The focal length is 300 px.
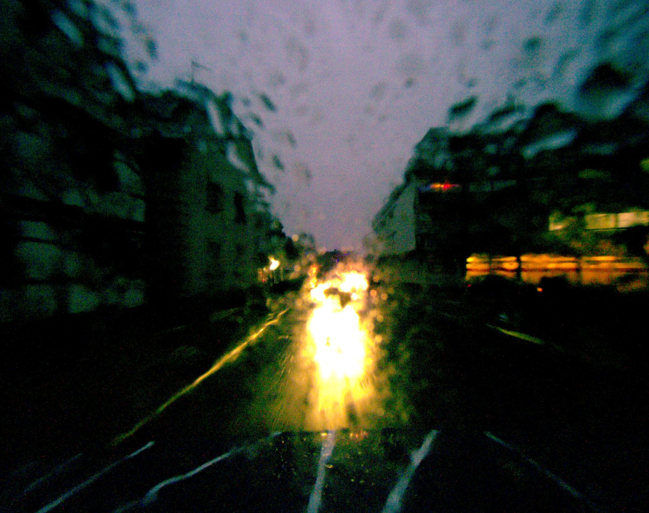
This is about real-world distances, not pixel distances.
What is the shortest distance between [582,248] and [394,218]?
55.6 feet

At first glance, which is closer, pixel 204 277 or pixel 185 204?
pixel 185 204

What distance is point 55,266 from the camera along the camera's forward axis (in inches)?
254

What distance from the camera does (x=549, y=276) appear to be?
74.4ft

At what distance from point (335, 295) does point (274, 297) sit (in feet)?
22.3

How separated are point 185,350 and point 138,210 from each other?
14.6 feet

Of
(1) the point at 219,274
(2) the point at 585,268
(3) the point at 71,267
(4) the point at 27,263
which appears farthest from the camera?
(2) the point at 585,268

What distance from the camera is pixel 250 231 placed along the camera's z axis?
1679 centimetres

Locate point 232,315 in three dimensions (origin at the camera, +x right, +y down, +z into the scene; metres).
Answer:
(-3.71, 2.40, 12.32)

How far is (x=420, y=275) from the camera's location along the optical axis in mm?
26288

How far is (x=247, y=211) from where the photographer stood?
16.4 metres

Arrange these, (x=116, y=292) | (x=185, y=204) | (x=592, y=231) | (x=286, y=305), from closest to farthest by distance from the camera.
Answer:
(x=116, y=292) → (x=185, y=204) → (x=286, y=305) → (x=592, y=231)

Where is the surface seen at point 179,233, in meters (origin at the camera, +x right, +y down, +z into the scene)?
(-4.83, -0.74, 10.37)

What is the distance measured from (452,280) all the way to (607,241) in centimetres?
1063

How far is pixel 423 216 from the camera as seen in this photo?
23.5m

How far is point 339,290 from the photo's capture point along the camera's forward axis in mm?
18530

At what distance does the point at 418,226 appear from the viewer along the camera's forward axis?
81.6 ft

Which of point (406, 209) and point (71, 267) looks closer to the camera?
point (71, 267)

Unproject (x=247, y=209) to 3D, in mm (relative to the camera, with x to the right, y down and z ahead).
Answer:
(-4022, -2463, 16298)

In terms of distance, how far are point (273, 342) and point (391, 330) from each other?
3.48 metres

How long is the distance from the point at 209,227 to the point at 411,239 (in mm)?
18389

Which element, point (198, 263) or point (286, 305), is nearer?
point (198, 263)

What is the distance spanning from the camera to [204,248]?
11860 mm
